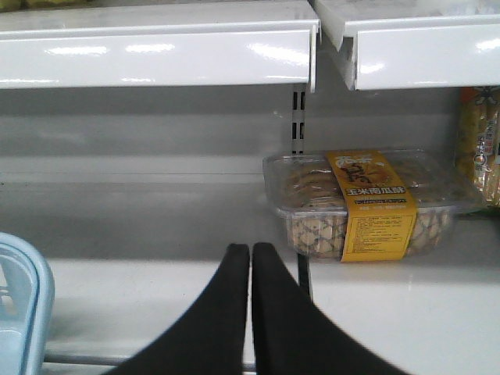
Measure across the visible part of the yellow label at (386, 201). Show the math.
Real size ≈ 7.1 cm
Endpoints: (347, 208), (412, 198)
Size in the image = sqrt((412 - 347)^2 + (208 - 198)^2) = 66 px
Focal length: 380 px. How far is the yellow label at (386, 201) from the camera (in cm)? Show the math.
Distance = focal length * real size / size in the image = 380 * 7.1 / 66 = 40.9 cm
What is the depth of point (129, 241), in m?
0.526
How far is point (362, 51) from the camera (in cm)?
18.8
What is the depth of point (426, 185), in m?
0.440
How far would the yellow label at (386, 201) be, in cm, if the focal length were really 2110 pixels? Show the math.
Distance = focal length * real size / size in the image = 2110 * 7.1 / 66 = 227.0 cm
